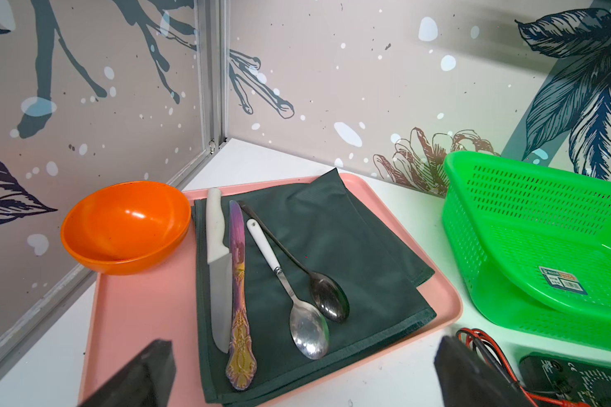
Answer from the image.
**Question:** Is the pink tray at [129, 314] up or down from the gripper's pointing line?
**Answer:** Down

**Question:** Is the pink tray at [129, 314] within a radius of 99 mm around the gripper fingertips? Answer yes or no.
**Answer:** No

